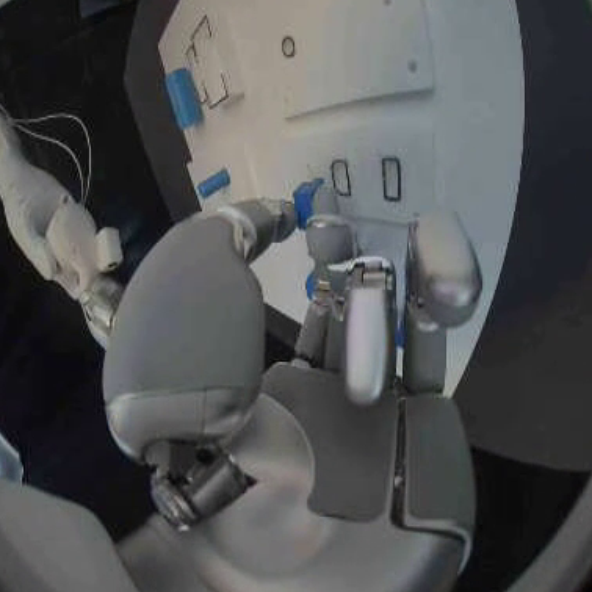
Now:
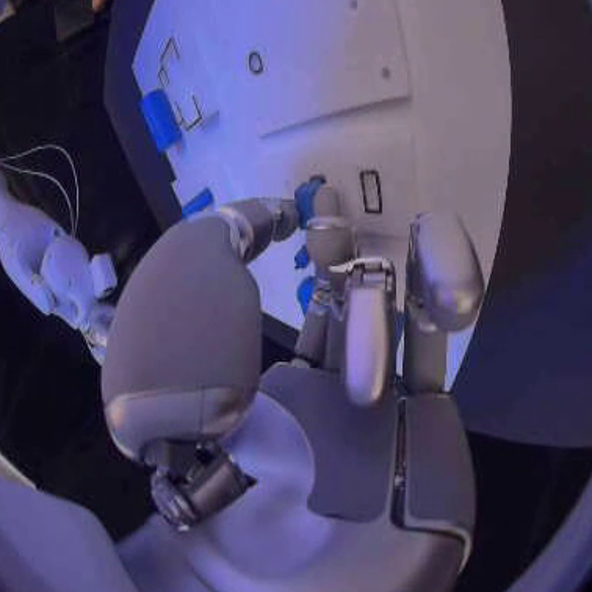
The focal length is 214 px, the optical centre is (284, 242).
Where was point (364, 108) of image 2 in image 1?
[389, 99]
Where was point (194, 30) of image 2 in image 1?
[229, 12]
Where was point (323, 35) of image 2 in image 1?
[357, 26]
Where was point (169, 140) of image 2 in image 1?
[190, 118]
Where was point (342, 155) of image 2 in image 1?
[365, 142]
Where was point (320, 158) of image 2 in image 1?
[342, 144]
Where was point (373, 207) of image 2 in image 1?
[392, 194]
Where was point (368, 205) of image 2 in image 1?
[387, 192]
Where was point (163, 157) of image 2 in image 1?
[181, 135]
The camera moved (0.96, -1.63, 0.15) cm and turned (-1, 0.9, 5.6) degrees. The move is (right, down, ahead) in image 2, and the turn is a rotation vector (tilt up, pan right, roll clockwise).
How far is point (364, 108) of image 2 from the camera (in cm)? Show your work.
In image 1: (389, 99)
Lens distortion: too large to triangulate
Depth by eye ≈ 10.6 cm
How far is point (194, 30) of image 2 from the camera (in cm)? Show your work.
In image 1: (229, 12)
Lens distortion: too large to triangulate
Depth by eye ≈ 14.2 cm
